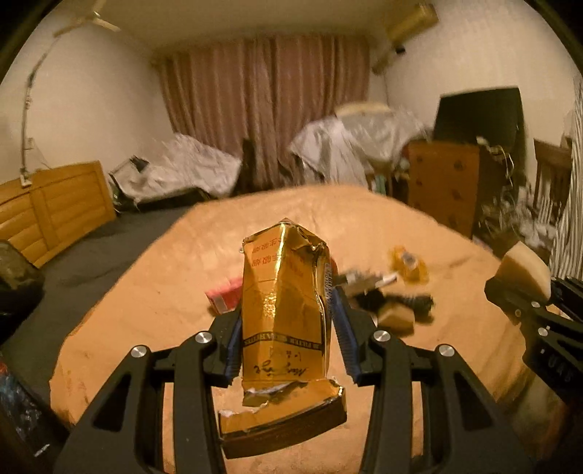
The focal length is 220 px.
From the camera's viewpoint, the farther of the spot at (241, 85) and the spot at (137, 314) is the spot at (241, 85).
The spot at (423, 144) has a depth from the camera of 1.32 m.
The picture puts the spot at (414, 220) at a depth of 0.70 m.
